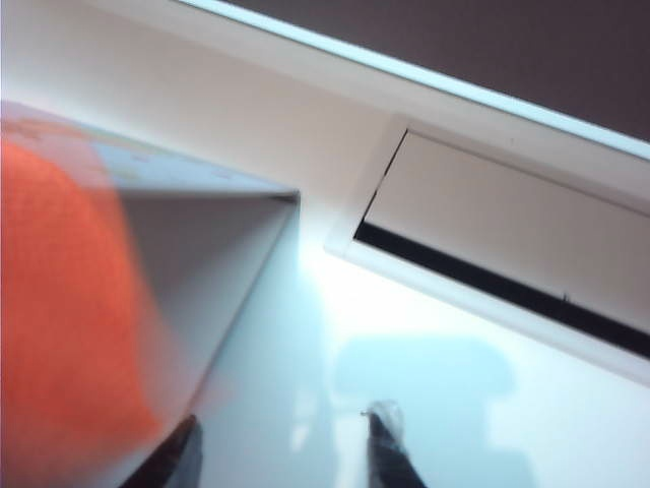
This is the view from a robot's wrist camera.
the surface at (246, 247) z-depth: 25.6 centimeters
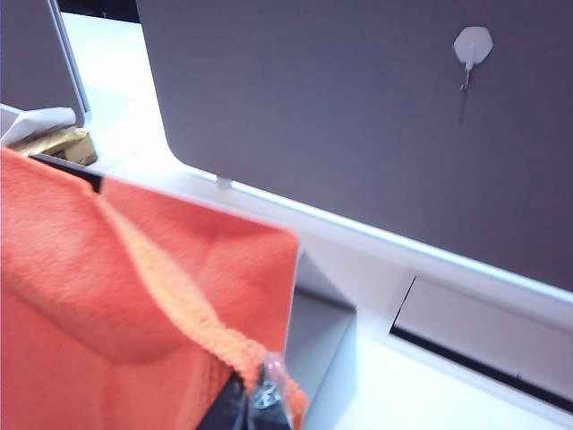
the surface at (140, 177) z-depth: 65.9 centimeters
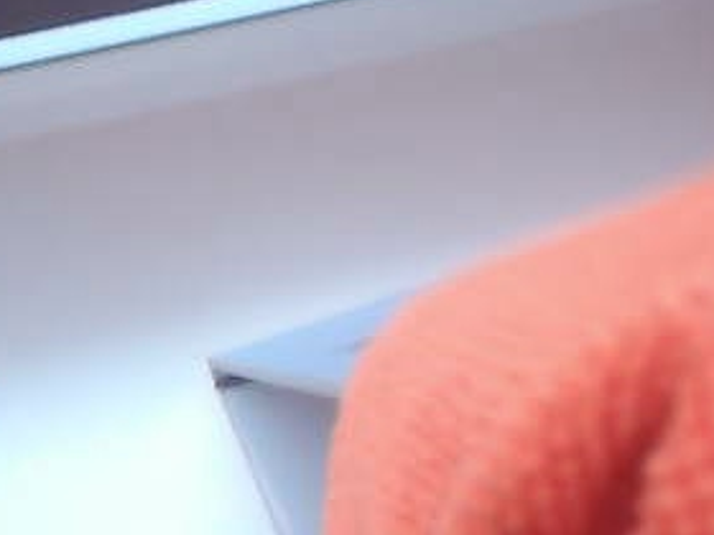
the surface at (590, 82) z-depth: 38.5 centimeters
